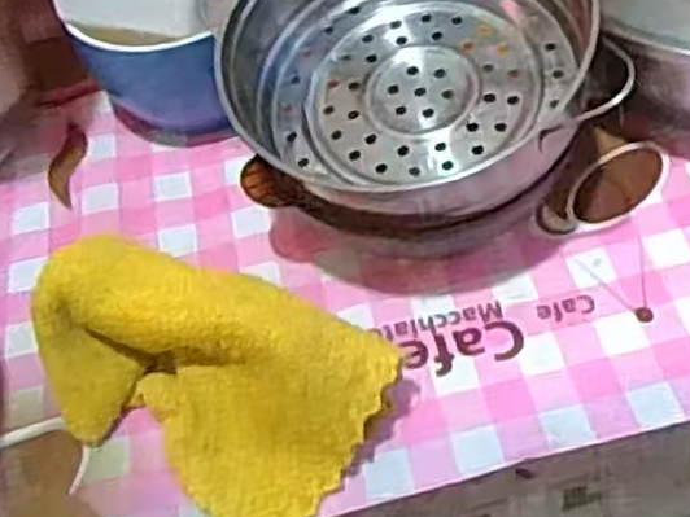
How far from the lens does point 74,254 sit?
0.450 metres

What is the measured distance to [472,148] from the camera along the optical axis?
0.466 m

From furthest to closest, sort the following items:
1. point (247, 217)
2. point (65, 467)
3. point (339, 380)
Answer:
point (247, 217) > point (65, 467) > point (339, 380)

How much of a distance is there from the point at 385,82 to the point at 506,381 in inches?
6.17

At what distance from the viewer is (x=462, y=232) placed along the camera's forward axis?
463mm

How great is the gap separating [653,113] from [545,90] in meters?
0.090

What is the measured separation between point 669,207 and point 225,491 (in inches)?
10.00

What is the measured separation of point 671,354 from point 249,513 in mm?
197

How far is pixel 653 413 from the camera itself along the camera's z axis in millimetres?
430

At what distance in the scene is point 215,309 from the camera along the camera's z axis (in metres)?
0.434

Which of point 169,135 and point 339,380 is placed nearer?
point 339,380

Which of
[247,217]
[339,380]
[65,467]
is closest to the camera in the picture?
[339,380]

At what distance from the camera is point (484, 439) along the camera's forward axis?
1.435ft

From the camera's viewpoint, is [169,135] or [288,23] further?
[169,135]

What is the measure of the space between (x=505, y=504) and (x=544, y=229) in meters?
0.135

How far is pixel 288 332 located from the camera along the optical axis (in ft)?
1.400

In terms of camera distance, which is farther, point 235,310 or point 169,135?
point 169,135

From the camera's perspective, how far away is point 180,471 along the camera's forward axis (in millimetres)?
447

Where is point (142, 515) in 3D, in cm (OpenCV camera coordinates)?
(-8.4, 10.7, 43.6)

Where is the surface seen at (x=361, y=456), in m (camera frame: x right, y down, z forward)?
(0.007, 0.085, 0.440)

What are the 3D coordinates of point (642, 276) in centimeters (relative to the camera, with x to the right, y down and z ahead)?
(14.3, 0.9, 47.7)

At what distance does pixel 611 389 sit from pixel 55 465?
25.0 cm

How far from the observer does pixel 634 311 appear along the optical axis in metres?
0.465
